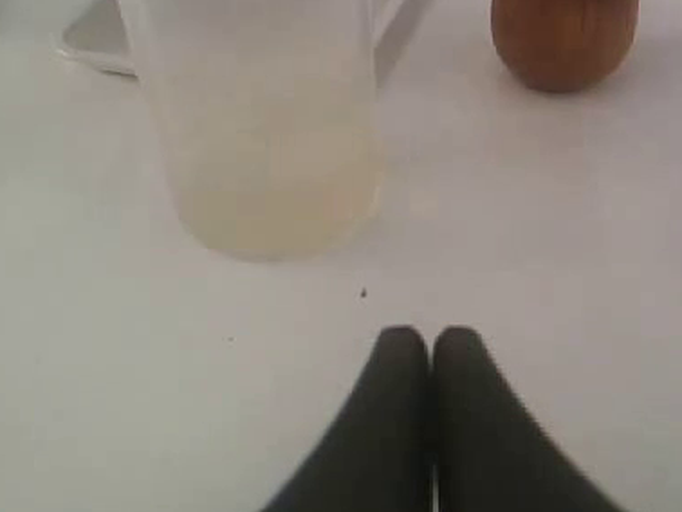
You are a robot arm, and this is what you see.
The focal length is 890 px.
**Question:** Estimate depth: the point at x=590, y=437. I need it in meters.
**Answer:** Somewhere near 0.298 m.

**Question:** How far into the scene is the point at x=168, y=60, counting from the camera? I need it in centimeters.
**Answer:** 30.6 cm.

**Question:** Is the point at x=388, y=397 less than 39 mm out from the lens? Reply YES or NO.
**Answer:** NO

